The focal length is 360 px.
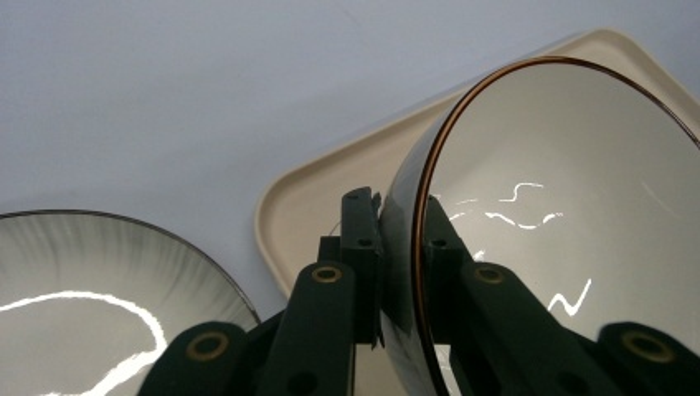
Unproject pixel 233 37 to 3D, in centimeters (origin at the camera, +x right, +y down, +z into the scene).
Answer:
(-7.9, -10.9, 24.1)

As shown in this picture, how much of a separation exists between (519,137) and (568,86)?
19 mm

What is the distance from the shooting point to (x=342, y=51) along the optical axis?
0.258 metres

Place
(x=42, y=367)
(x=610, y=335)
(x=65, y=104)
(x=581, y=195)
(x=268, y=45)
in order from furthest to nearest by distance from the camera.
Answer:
(x=268, y=45)
(x=65, y=104)
(x=42, y=367)
(x=581, y=195)
(x=610, y=335)

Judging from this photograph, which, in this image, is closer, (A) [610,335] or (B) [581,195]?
(A) [610,335]

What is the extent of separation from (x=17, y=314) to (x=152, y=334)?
0.177ft

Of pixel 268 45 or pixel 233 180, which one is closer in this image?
pixel 233 180

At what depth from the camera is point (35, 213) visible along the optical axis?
14.4 cm

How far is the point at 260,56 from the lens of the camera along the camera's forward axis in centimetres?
24.0

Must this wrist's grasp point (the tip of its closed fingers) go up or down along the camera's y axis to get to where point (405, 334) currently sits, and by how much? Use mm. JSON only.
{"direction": "down", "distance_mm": 18}

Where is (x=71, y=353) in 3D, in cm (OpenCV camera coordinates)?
(-11.8, 6.6, 15.1)

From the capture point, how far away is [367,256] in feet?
0.221

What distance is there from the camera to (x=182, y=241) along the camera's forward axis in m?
0.156

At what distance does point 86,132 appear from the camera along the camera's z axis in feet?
0.636

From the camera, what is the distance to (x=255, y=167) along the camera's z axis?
0.208 meters

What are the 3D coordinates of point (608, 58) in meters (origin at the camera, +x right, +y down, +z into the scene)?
(0.235, -0.128, 0.324)

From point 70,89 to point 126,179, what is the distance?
0.066 meters

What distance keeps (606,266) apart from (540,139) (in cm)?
4.7

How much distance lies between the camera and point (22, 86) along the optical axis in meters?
0.196

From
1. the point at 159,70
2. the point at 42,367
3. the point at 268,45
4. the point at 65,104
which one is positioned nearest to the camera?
the point at 42,367

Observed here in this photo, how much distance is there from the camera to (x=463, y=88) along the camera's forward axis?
26.0 centimetres

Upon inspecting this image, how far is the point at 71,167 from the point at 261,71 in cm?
12.1

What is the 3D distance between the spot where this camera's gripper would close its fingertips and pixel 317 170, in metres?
0.103

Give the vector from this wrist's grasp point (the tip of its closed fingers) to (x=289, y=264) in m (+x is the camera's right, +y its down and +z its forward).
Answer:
(-0.041, 0.027, 0.075)

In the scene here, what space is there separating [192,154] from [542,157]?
175 millimetres

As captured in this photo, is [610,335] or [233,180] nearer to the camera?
[610,335]

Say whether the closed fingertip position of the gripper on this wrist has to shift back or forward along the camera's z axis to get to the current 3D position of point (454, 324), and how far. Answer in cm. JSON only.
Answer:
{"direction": "back", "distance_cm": 5.0}
